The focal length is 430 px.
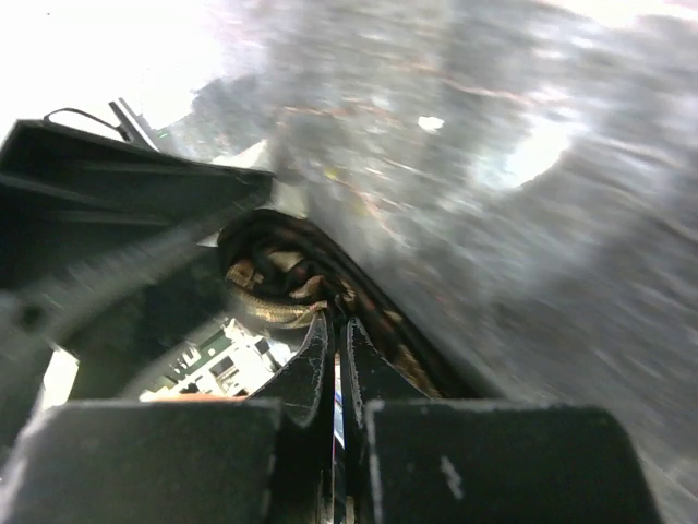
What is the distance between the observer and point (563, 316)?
0.068 m

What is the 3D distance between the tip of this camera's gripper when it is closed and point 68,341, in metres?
0.107

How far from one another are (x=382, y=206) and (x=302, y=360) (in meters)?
0.040

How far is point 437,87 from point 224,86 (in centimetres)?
10.2

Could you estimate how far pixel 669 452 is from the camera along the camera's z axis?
67 mm

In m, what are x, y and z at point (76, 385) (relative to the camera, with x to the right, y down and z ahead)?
(-0.100, 0.045, 0.156)

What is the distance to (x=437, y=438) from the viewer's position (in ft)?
0.107

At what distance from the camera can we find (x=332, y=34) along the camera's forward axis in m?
0.074

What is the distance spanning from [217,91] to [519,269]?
124 mm

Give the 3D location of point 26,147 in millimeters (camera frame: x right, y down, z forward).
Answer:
(-101, -36, 132)

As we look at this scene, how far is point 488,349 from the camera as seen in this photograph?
3.83 inches

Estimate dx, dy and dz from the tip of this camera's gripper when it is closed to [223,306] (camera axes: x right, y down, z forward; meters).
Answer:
(-0.049, -0.003, 0.025)

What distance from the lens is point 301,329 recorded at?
0.143 metres

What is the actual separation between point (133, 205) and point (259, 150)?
0.149 ft

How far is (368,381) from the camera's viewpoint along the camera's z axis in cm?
8.7

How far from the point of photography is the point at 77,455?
0.105 ft

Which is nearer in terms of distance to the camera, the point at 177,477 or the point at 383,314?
the point at 177,477

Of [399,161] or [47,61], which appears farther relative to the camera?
[47,61]

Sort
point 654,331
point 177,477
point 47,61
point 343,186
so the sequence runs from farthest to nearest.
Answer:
point 47,61
point 343,186
point 654,331
point 177,477

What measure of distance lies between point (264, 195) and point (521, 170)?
105 millimetres

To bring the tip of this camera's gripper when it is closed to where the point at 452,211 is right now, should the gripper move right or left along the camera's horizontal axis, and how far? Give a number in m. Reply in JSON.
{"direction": "right", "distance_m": 0.021}

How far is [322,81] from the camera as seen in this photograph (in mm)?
87

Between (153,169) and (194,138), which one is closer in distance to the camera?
(153,169)

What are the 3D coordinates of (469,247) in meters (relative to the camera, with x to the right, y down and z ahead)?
(0.023, -0.003, 0.079)

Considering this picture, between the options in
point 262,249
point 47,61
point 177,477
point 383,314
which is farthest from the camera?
point 47,61

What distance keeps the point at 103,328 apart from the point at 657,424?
0.178 meters

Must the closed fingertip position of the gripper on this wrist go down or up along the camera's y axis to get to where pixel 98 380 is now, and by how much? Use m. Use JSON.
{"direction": "down", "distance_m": 0.023}
